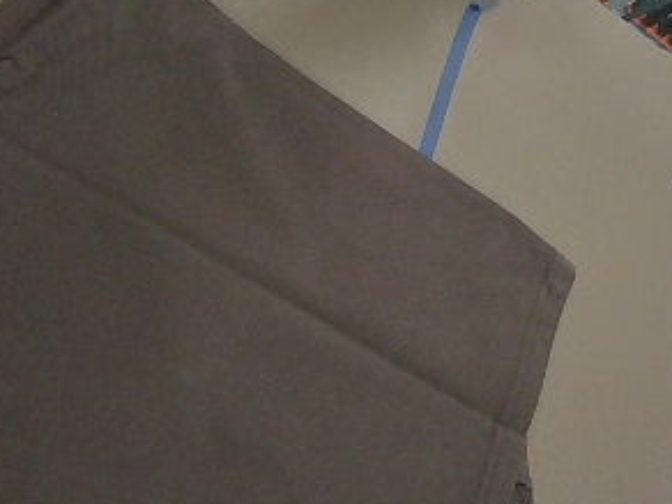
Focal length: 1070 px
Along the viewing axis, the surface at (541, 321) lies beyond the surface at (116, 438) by 139 mm.
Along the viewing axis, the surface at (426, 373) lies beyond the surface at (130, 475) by 89 mm.
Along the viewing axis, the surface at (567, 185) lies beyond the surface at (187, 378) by 142 mm.
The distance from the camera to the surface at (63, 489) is 450 mm.
